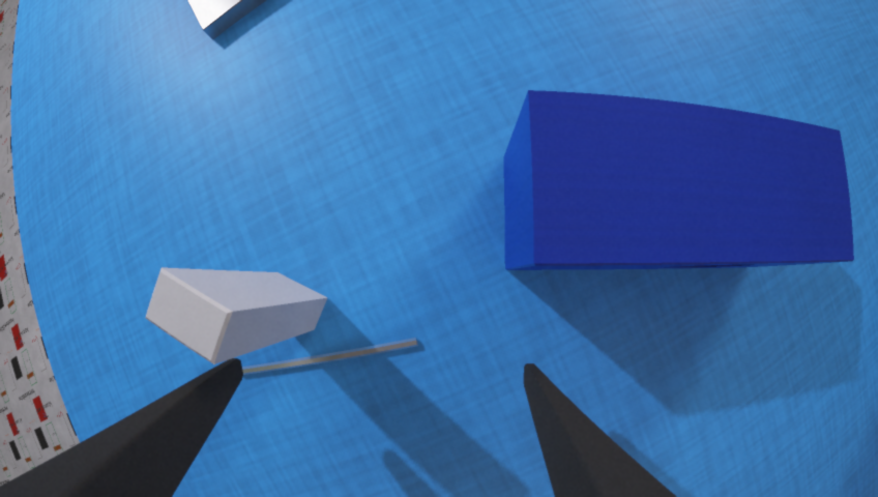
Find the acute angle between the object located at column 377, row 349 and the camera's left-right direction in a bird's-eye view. 12°
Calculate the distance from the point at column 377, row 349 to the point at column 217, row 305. 8 centimetres
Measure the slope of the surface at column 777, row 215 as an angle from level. 0°
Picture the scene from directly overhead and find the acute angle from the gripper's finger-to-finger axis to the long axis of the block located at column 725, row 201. 1°
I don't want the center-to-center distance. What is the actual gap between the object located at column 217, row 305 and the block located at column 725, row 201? 7 centimetres
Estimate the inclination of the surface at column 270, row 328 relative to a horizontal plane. 90°
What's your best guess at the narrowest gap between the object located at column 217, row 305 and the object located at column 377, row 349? 1 centimetre
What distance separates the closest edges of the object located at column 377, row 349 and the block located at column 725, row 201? 4 centimetres
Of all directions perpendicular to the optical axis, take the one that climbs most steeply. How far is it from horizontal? 5°
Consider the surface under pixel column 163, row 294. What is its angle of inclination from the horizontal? 0°
